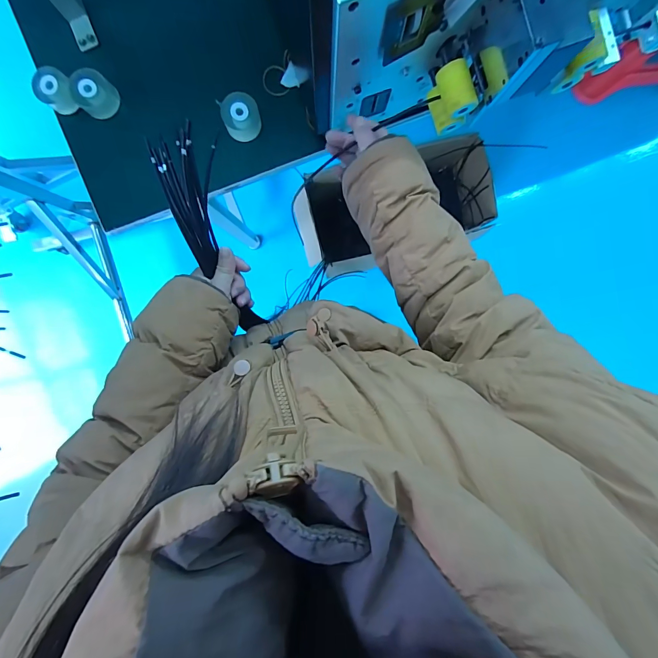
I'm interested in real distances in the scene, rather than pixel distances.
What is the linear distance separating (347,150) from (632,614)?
48.5 centimetres

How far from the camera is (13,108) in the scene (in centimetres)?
105.2

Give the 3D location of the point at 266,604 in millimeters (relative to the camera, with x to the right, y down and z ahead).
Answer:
(-18, 81, 103)

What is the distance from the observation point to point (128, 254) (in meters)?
1.144

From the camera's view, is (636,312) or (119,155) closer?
(119,155)

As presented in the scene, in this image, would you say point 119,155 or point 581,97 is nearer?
point 119,155

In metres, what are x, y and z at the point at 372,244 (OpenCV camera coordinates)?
(0.052, -0.103, 0.429)

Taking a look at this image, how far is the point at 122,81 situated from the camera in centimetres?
55.1

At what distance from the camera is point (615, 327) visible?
5.707 ft

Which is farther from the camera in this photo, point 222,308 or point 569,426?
point 222,308

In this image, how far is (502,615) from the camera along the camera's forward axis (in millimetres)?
92

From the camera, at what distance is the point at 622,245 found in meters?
1.539

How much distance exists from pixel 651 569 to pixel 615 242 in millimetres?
1862

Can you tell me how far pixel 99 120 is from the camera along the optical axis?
543 millimetres

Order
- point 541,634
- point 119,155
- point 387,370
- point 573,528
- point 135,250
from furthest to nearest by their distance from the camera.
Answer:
1. point 135,250
2. point 119,155
3. point 387,370
4. point 573,528
5. point 541,634

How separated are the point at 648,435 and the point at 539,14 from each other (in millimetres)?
344

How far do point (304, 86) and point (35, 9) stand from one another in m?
0.416

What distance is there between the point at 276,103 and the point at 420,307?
402mm

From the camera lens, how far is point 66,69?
1.741ft

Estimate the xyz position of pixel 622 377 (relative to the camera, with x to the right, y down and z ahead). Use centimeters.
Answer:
(149.6, 24.5, 180.1)

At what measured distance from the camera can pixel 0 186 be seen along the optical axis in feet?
2.671

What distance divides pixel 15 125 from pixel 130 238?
44.3 cm

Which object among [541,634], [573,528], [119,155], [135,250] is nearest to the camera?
[541,634]
